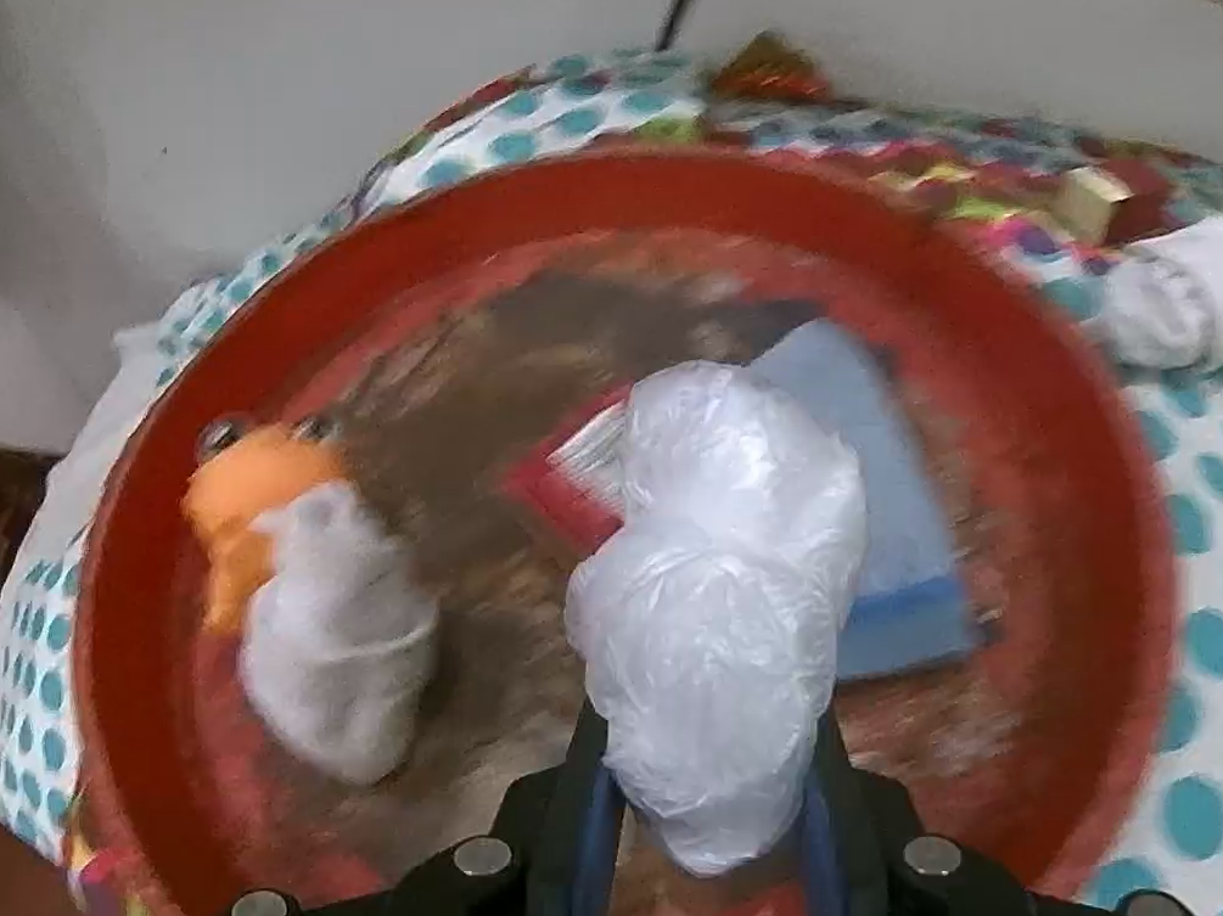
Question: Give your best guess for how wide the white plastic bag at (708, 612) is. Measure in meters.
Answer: It measures about 0.040 m.

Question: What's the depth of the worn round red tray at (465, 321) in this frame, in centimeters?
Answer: The worn round red tray at (465, 321) sits about 28.4 cm away.

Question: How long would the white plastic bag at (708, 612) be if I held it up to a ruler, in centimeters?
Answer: Estimated 6.9 cm.

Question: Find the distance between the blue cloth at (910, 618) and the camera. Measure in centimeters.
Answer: Approximately 17.7 cm.

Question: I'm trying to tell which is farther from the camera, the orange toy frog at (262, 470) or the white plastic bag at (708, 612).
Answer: The orange toy frog is further away.

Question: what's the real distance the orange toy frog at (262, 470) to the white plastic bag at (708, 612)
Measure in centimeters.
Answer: About 15.9 cm.

